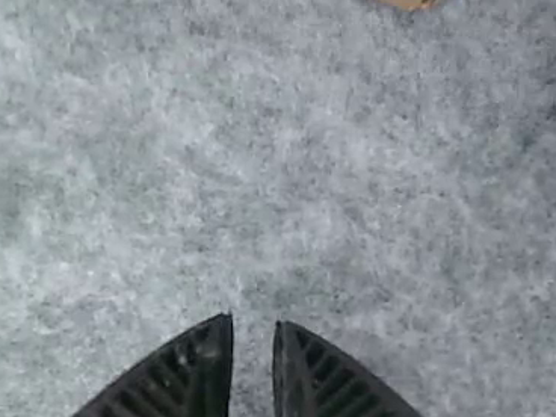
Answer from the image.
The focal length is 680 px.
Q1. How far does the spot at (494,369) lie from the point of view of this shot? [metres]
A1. 0.145

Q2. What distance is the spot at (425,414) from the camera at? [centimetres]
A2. 14.3

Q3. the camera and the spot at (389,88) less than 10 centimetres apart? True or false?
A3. false

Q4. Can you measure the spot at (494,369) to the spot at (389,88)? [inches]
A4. 2.6

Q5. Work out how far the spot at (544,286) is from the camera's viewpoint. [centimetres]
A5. 14.8

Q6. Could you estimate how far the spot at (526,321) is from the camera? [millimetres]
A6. 146

